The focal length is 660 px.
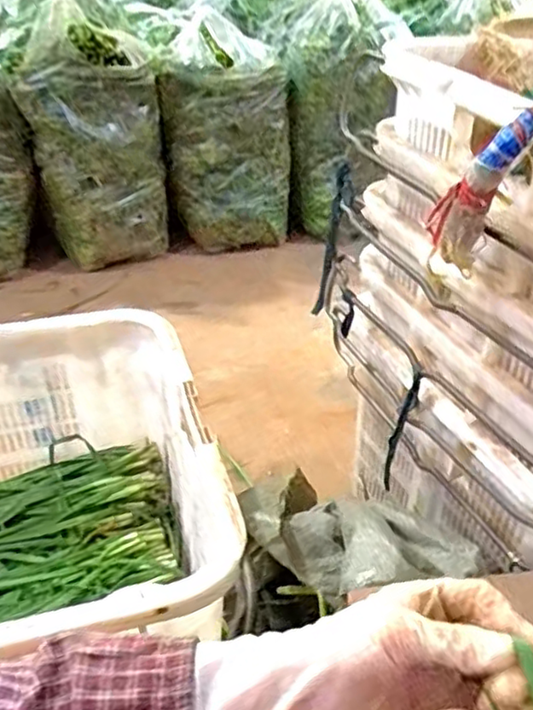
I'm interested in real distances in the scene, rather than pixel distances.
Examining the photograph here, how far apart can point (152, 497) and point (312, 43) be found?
1.22 metres

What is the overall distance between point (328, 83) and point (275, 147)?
191 mm

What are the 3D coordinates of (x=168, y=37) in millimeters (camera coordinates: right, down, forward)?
(-230, -749, 1692)

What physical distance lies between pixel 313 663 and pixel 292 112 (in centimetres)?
158.0

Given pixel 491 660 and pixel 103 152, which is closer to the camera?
pixel 491 660

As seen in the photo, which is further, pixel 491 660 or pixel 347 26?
pixel 347 26

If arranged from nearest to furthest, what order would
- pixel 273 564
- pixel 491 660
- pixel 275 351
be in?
pixel 491 660 → pixel 273 564 → pixel 275 351

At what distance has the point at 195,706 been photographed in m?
0.30

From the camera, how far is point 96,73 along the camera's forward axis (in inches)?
57.90

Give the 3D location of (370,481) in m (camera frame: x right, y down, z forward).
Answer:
(0.156, 0.190, 0.960)

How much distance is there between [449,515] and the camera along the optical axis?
79.9 centimetres

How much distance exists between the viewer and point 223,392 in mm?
1304

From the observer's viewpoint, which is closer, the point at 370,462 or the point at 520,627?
the point at 520,627

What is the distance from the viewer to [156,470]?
0.93 m

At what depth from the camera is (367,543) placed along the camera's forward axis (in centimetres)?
59.9

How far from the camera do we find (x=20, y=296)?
162.4 centimetres

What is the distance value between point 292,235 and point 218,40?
0.55 metres

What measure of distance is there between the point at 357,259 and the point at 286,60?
0.99 m

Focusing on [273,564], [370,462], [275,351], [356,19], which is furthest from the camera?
[356,19]

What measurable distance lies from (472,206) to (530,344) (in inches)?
5.68

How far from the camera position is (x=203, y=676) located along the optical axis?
1.015 feet

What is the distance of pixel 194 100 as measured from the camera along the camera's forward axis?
61.51 inches

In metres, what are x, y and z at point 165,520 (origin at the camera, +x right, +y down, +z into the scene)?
(-0.137, 0.224, 0.875)
